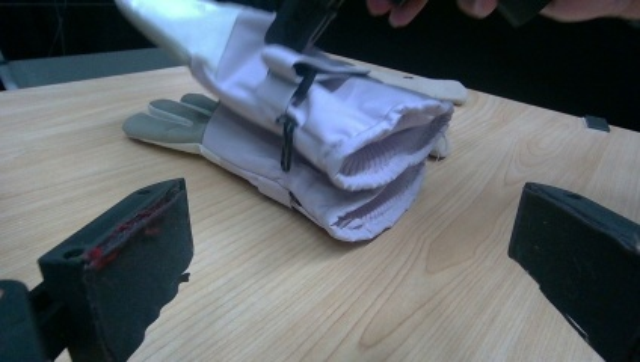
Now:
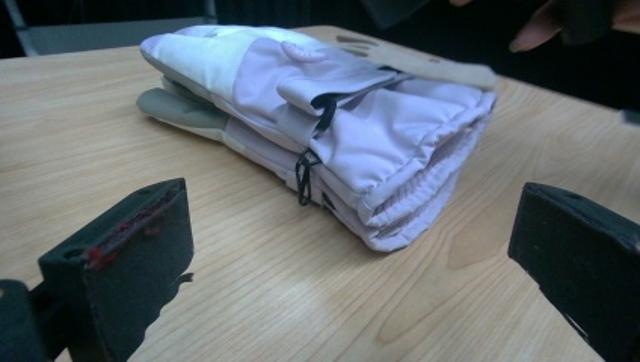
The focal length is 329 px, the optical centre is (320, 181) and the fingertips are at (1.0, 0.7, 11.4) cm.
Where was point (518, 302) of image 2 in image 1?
[493, 301]
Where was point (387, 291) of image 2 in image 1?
[368, 299]
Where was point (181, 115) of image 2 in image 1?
[163, 132]
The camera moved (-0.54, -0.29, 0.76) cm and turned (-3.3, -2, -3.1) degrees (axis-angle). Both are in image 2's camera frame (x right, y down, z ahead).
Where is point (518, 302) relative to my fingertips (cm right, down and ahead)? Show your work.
Same point in image 1: (493, 301)
Lens distortion: small
With the camera's turn undone = (493, 301) rotated by (3.3, 2, 3.1) degrees = (498, 291)
Parallax in x = 498 - 518 = -20 px
Pixels from centre = 498 - 320 = 178 px
Depth = (focal length · move right - pixels from centre · move ahead) / parallax = (329 · (-0.54) - 178 · 0.76) / (-20) = (-177.66 - 135.28) / (-20) = -312.94 / (-20) = 15.6 cm
Right of the camera ≈ 9.5 cm
Down from the camera ≈ 5.9 cm
From the fingertips = (right, down, depth) - fingertips = (9.5, 5.9, 15.6) - (1.0, 0.7, 11.4) = (8.5, 5.2, 4.2) cm
Between the fingers? no
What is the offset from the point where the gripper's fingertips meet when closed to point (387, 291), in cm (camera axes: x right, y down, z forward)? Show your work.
Same point in image 1: (368, 299)
Lens distortion: small
With the camera's turn undone = (368, 299) rotated by (3.3, 2, 3.1) degrees = (373, 281)
Parallax in x = 373 - 387 = -14 px
Pixels from centre = 373 - 320 = 53 px
Depth = (focal length · move right - pixels from centre · move ahead) / parallax = (329 · (-0.54) - 53 · 0.76) / (-14) = (-177.66 - 40.28) / (-14) = -217.94 / (-14) = 15.6 cm
Right of the camera = (x - centre x) · depth / focal length = (387 - 320) · 15.6 / 329 = 3.2 cm
Down from the camera = (y - centre y) · depth / focal length = (291 - 181) · 15.6 / 329 = 5.2 cm
From the fingertips = (right, down, depth) - fingertips = (3.2, 5.2, 15.6) - (1.0, 0.7, 11.4) = (2.2, 4.5, 4.2) cm
Between the fingers? no
